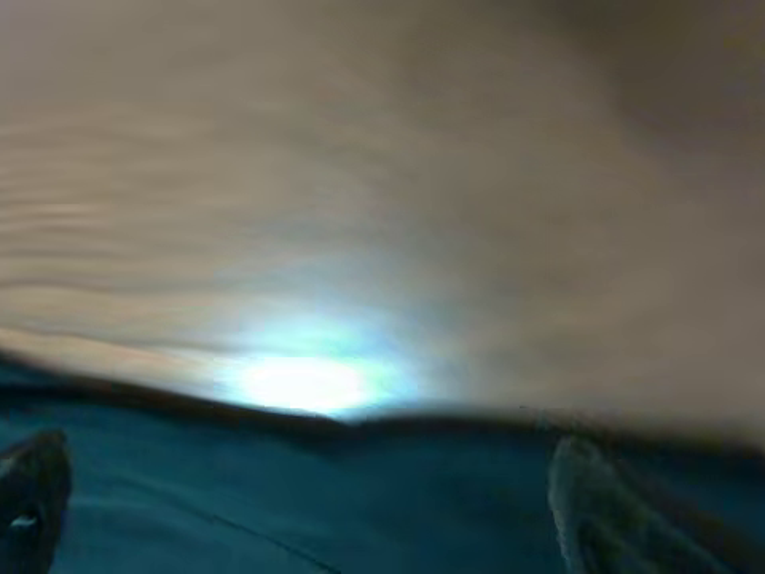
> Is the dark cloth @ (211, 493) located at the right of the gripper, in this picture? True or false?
False.
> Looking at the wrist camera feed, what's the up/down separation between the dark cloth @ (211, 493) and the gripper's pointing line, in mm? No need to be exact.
Down: 123 millimetres.
